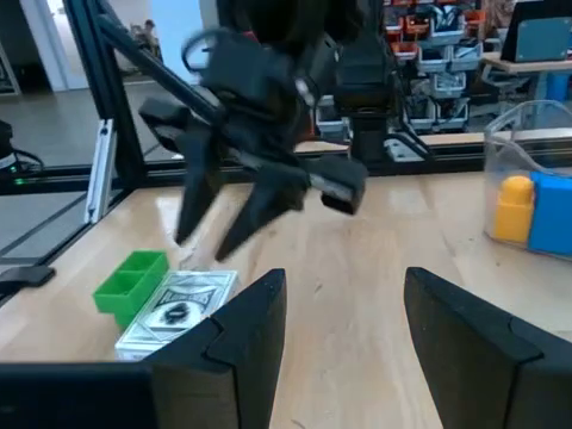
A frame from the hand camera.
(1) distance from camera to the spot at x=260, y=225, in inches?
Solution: Approximately 11.1 in
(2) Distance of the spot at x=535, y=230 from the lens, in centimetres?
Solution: Approximately 33.4 cm
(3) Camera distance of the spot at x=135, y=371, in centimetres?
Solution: Approximately 3.5 cm
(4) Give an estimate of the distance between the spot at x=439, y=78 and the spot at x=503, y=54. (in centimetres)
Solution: Approximately 35.1 cm
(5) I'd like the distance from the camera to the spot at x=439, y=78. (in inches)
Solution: Approximately 74.3 in
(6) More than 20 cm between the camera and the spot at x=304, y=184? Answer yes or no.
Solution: Yes
